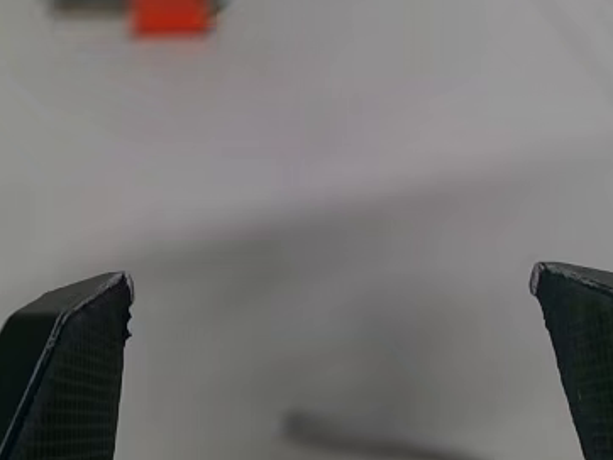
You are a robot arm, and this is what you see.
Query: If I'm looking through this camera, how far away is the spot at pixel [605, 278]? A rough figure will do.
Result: approx. 9cm
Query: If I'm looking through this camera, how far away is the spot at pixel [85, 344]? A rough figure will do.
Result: approx. 8cm
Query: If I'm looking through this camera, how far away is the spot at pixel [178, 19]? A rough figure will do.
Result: approx. 28cm
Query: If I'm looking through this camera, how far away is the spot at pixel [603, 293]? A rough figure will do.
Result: approx. 9cm
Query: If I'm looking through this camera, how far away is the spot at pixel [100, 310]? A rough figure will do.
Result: approx. 9cm
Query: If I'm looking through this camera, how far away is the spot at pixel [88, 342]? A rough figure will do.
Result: approx. 8cm
